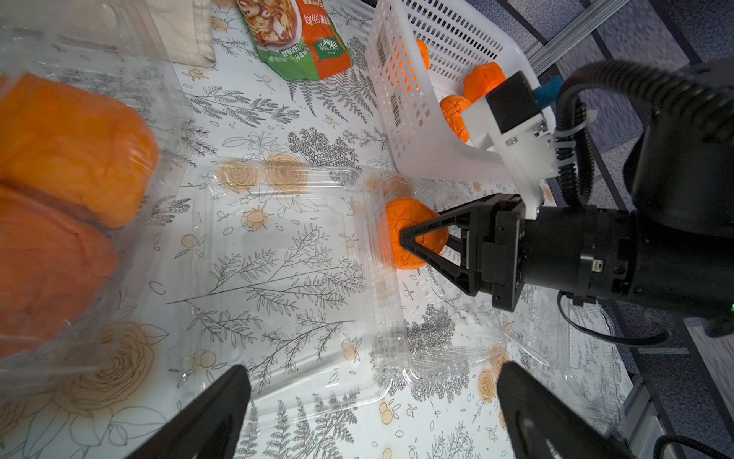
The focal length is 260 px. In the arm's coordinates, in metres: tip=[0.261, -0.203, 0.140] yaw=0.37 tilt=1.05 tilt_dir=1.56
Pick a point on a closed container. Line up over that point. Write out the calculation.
Closed container: at (131, 131)
Spot straight below the gripper: (278, 371)
Error right in the image ≈ -0.109 m
Error up in the image ≈ 0.101 m
Image right, in the arm's axes = (cos(yaw), sin(yaw)) = (cos(0.37), sin(0.37)) = (0.932, 0.362)
Image up, in the arm's axes = (-sin(yaw), cos(yaw)) = (-0.362, 0.932)
Move = error right × image right + error up × image up = -0.109 × (0.932, 0.362) + 0.101 × (-0.362, 0.932) = (-0.138, 0.055) m
Target = tip + move = (0.261, -0.203) + (-0.138, 0.055) = (0.123, -0.148) m
Length of the move = √((-0.138)² + 0.055²) = 0.149 m
Already lined up (within 0.02 m)? 0.149 ≥ 0.02, so no
